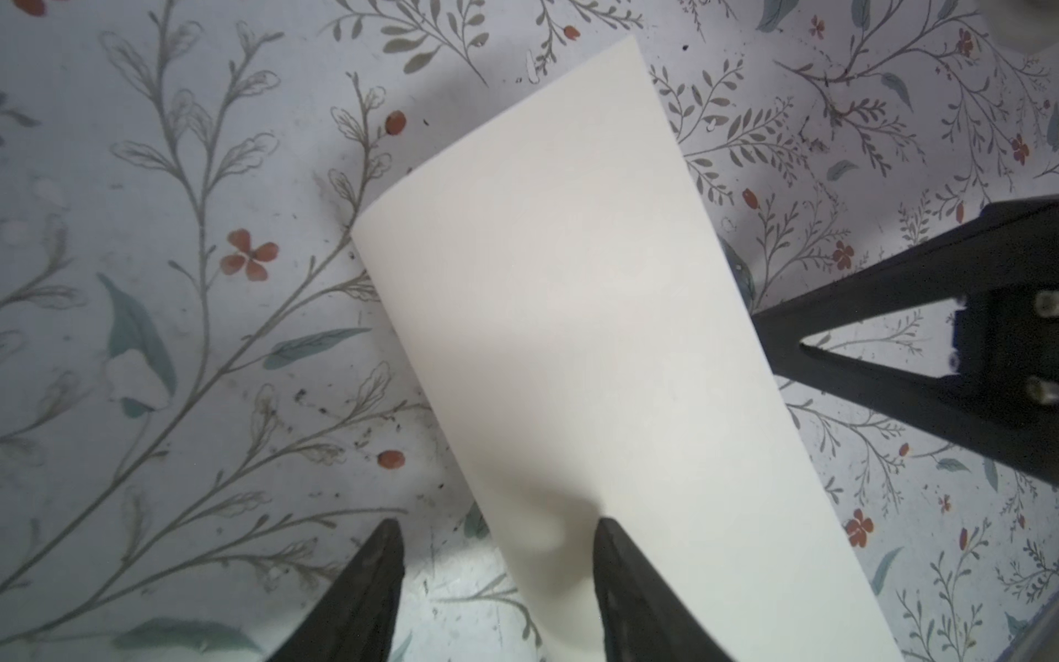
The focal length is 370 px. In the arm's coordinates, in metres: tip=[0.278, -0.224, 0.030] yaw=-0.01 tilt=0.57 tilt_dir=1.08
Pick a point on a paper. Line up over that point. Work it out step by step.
Paper: pixel (542, 254)
Where the gripper would land: (469, 496)
Gap right in the picture ≈ 0.009 m
Gap up in the picture ≈ 0.068 m
Picture right, in the arm's axes = (cos(yaw), sin(yaw)) = (cos(-0.01), sin(-0.01)) = (1.000, -0.010)
Picture up, in the arm's axes = (-sin(yaw), cos(yaw)) = (0.010, 1.000)
Move = gap right * picture right + gap up * picture up = 0.009 * (1.000, -0.010) + 0.068 * (0.010, 1.000) = (0.010, 0.068) m
Goal = tip + move = (0.278, -0.224) + (0.010, 0.068) = (0.288, -0.156) m
Distance to move = sqrt(0.010^2 + 0.068^2) = 0.069 m
Already lined up (within 0.02 m)? 0.069 >= 0.02, so no
